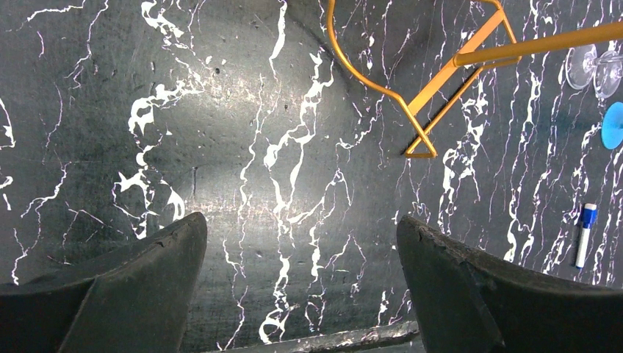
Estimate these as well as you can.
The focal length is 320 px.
the tabletop near (x=220, y=146) z distance from camera:
26.2 cm
viewer distance to the surface at (x=433, y=301):
10.6 cm
the surface at (x=288, y=74) camera depth:
27.5 cm
